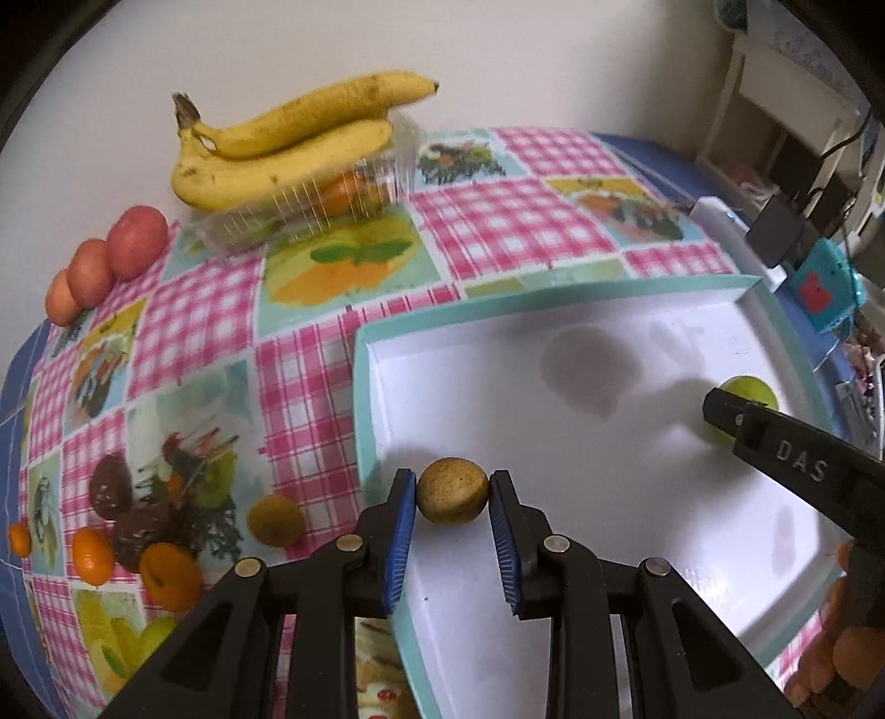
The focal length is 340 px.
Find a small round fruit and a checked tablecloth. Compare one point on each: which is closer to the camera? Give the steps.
Small round fruit: at (452, 490), depth ≈ 11.0 cm
Checked tablecloth: at (498, 222), depth ≈ 21.6 cm
Comparison: 11.0 < 21.6
Answer: small round fruit
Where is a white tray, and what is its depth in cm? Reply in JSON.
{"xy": [553, 310], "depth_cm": 16.4}
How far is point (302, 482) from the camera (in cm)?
14.9
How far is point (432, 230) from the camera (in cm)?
21.3
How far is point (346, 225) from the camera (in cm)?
22.4
